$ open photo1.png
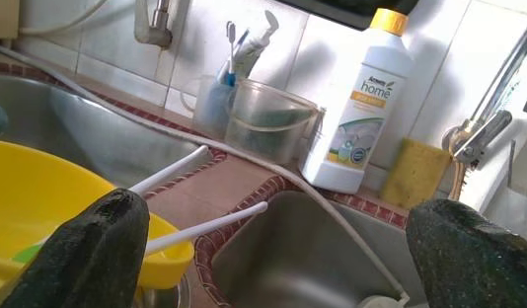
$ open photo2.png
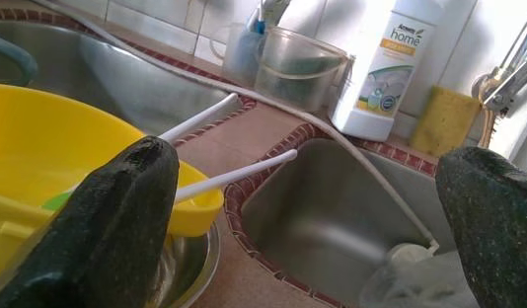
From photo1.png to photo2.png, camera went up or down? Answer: down
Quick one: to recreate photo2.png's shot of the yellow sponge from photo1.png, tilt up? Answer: no
